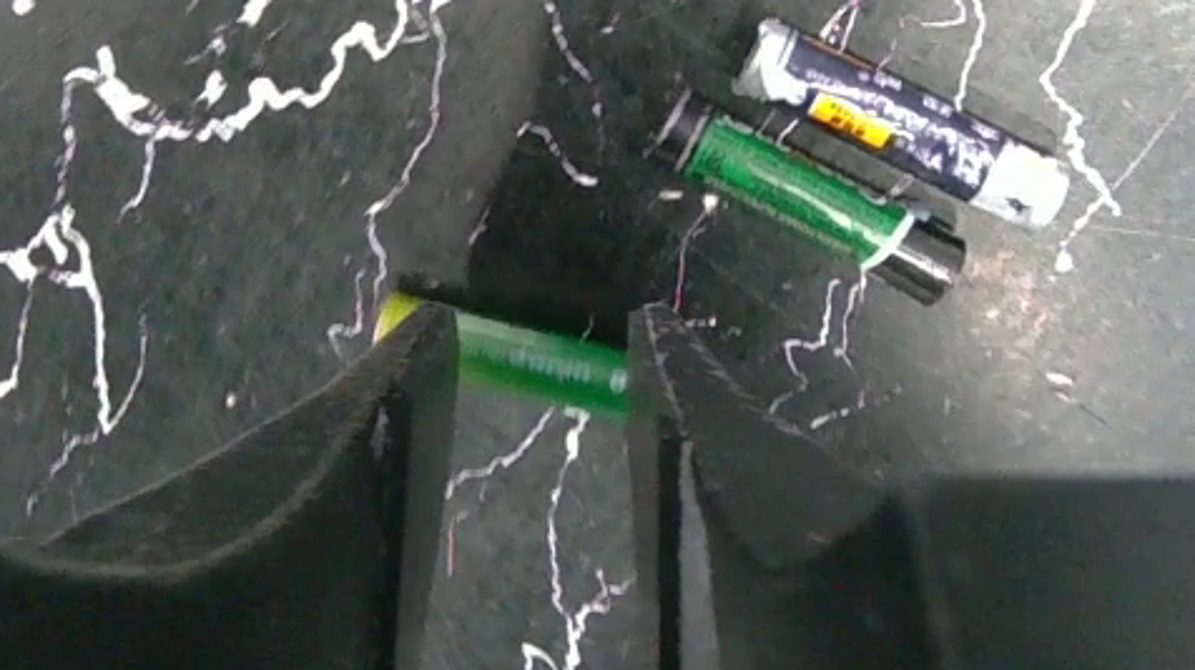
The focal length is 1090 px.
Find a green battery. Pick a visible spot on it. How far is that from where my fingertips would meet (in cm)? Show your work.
Where the fingertips would meet: pixel (534, 328), depth: about 14.9 cm
Green battery: pixel (897, 239), depth: about 13.9 cm
Forward = object depth - fingertip depth = 13.9 - 14.9 = -1.0 cm
Right of the fingertips: about 4.7 cm
Down from the fingertips: about -1.2 cm
Distance = sqrt(forward^2 + right^2 + down^2) = sqrt((-1.0)^2 + 4.7^2 + (-1.2)^2) = 5.0 cm
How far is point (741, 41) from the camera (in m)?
0.14
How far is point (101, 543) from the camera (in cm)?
6.9
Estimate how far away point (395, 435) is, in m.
0.12
